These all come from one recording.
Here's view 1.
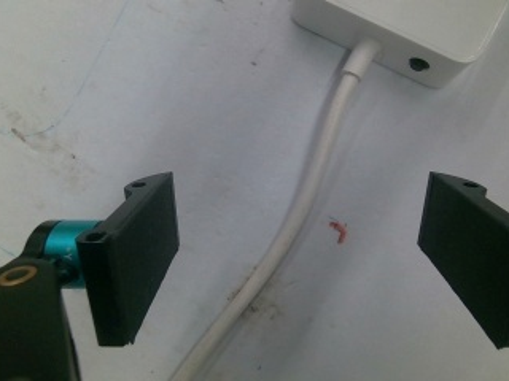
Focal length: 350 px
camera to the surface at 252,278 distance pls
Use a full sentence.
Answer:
The surface at 252,278 lies at roughly 16.7 cm from the camera.
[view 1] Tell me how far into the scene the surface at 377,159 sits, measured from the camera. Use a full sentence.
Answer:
The camera is separated from the surface at 377,159 by 16.4 cm.
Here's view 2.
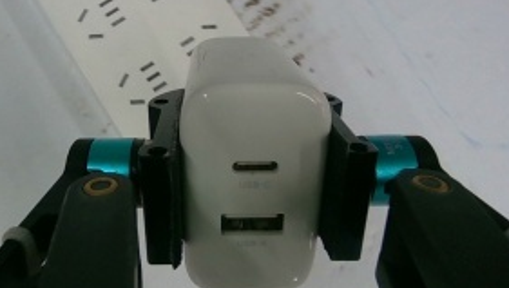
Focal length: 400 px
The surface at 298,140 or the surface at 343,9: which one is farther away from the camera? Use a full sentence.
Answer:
Between the surface at 298,140 and the surface at 343,9, the object deeper in the scene is the surface at 343,9.
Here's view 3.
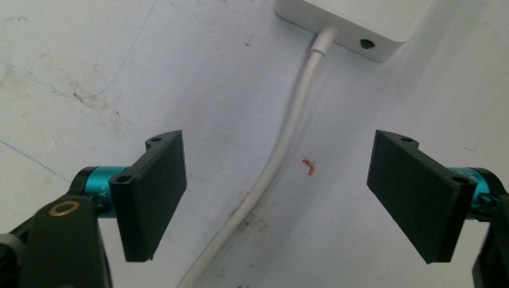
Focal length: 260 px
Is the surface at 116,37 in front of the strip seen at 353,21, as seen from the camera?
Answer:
No
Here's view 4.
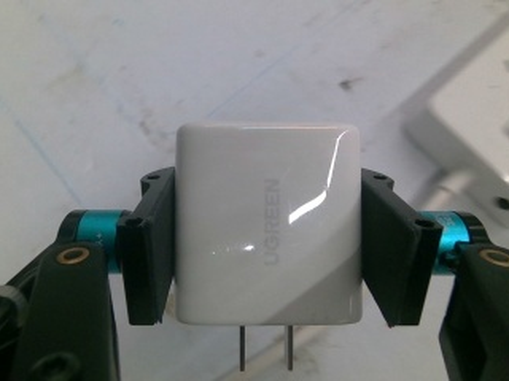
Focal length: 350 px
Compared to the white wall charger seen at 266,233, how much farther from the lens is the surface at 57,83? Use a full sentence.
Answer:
Relative to the white wall charger seen at 266,233, the surface at 57,83 is further back by 13.6 cm.
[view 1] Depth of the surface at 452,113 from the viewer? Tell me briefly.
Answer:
The surface at 452,113 sits 16.1 cm from the camera.
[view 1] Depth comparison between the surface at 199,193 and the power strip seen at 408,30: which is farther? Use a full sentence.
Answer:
Between the surface at 199,193 and the power strip seen at 408,30, the object deeper in the scene is the surface at 199,193.
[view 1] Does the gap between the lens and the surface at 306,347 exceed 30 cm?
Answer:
No
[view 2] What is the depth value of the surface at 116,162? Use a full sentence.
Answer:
From the lens, the surface at 116,162 is about 8.4 cm away.
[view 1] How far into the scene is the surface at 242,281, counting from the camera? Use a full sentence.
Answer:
Seen from the camera, the surface at 242,281 lies at a depth of 16.9 cm.
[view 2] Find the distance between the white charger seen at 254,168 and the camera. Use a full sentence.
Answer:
Along the camera's viewing axis, the white charger seen at 254,168 is 8.7 cm out.
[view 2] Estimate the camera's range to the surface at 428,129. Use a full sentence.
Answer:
In camera coordinates, the surface at 428,129 has a depth of 25.2 cm.
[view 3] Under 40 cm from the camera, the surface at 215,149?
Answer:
Yes
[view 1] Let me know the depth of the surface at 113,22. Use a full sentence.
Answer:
The z-distance from the camera to the surface at 113,22 is 18.5 cm.
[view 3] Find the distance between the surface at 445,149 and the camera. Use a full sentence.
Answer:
The range from the camera to the surface at 445,149 is 16.5 cm.
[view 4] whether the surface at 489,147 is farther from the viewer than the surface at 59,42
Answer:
No
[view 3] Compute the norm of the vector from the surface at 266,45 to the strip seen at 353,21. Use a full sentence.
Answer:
The estimated distance from the strip seen at 353,21 to the surface at 266,45 is 5.8 cm.
